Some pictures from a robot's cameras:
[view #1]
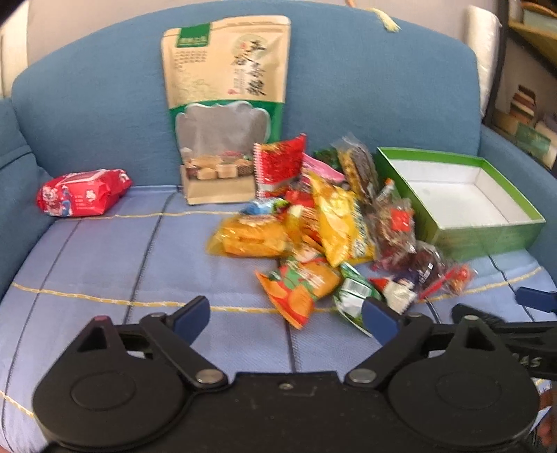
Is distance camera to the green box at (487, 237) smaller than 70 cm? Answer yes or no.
Yes.
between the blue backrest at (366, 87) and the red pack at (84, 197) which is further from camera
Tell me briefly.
Farther: the blue backrest
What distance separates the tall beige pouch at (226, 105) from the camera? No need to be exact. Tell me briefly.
About 31 cm.
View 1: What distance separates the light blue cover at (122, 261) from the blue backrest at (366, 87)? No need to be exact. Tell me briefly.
Roughly 46 cm in a straight line.
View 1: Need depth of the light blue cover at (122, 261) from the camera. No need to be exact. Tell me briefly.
Close to 28 cm.
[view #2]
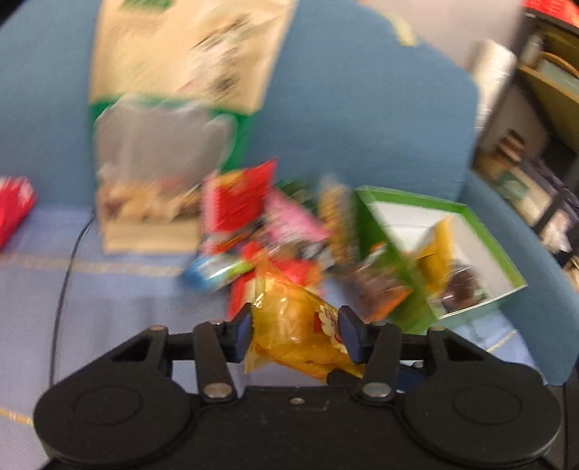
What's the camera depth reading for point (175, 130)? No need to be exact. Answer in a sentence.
It's about 20 cm away.
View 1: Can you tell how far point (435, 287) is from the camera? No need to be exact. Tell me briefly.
25 cm or so.
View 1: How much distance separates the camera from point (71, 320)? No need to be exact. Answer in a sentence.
The depth is 20 cm.
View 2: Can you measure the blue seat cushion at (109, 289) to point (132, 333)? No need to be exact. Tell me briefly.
roughly 5 cm
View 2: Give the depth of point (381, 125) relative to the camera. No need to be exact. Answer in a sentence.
It's 34 cm away.
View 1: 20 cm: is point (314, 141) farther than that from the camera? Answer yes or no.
Yes.
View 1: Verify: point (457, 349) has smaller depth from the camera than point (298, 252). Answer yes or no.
Yes.
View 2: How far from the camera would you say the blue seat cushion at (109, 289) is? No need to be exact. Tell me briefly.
Roughly 21 cm.
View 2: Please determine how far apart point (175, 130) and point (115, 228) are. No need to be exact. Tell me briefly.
About 11 cm apart.
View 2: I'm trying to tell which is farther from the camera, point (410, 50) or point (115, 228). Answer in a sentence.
Point (410, 50) is deeper.
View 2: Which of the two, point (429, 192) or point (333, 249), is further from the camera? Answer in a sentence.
I think point (429, 192).
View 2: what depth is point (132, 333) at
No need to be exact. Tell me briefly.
Depth: 19 cm.
